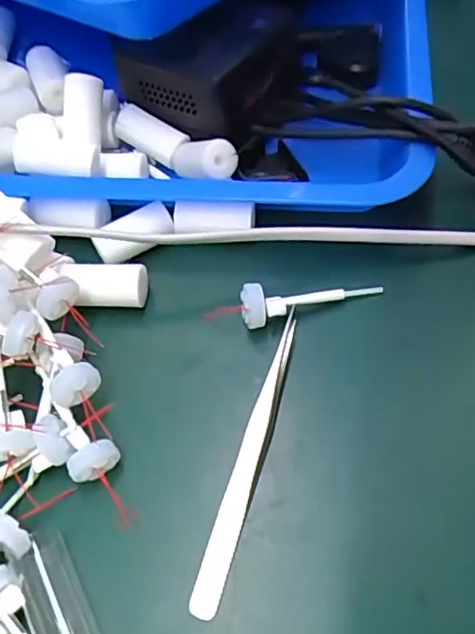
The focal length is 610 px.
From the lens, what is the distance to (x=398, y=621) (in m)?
0.22

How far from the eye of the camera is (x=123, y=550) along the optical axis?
0.767 ft

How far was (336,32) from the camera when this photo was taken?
15.54 inches

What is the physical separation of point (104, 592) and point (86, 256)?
0.16m

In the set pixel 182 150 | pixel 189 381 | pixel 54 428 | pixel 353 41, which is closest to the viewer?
pixel 54 428

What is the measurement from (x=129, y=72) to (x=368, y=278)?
170 millimetres

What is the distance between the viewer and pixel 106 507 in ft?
0.80

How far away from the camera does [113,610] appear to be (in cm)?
22.3

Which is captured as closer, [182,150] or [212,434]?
[212,434]

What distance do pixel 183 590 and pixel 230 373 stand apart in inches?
3.74

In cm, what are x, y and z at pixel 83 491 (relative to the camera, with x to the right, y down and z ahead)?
(-6.2, 7.1, 24.7)

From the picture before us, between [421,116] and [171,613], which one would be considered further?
[421,116]

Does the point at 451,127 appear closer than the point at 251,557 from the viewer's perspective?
No

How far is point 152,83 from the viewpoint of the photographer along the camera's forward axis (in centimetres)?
33.2

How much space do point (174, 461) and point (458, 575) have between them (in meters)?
0.12

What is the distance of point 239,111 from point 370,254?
0.10 meters

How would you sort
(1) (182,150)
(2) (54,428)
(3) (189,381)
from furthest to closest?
(1) (182,150) → (3) (189,381) → (2) (54,428)

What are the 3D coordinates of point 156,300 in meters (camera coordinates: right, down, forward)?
(-0.040, -0.008, 0.306)

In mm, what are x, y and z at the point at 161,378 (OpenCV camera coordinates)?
(-35, 28, 282)

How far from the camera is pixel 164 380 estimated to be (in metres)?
0.28

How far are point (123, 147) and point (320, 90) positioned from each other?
11.6 centimetres

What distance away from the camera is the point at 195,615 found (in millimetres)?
222

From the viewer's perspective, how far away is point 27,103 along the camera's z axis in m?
0.34
